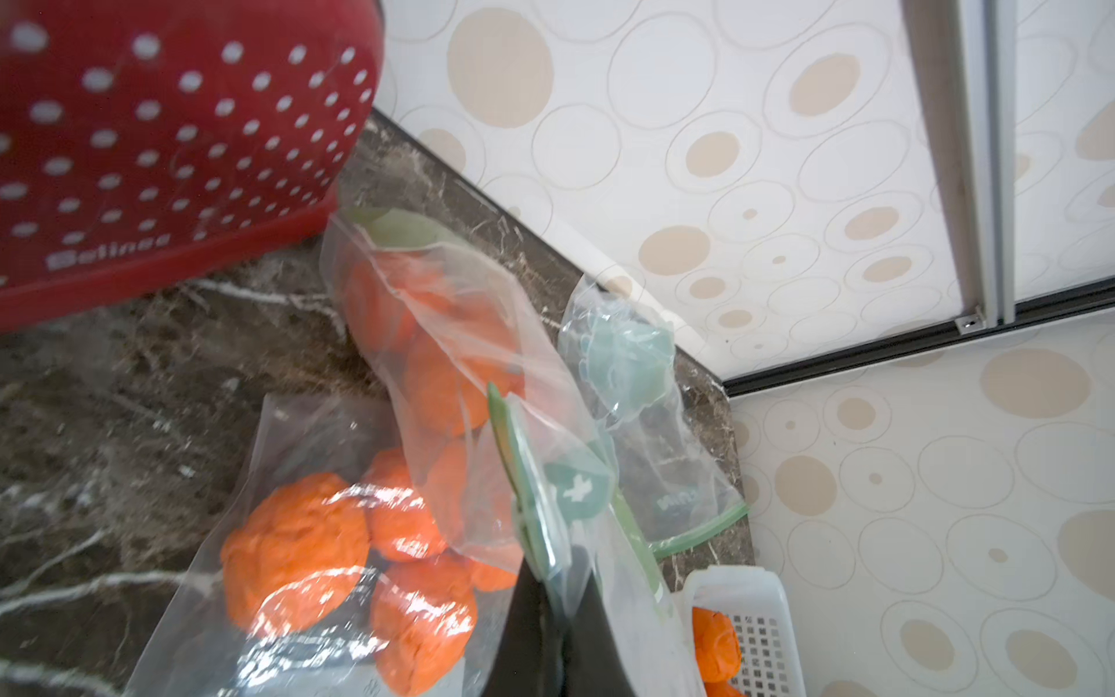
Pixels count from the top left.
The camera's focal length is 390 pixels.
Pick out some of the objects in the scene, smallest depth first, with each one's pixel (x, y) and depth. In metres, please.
orange round food: [299, 554], 0.195 m
orange round food: [425, 612], 0.231 m
orange round food: [402, 527], 0.232 m
orange round food: [718, 650], 0.422 m
white plastic basket: [755, 599], 0.499 m

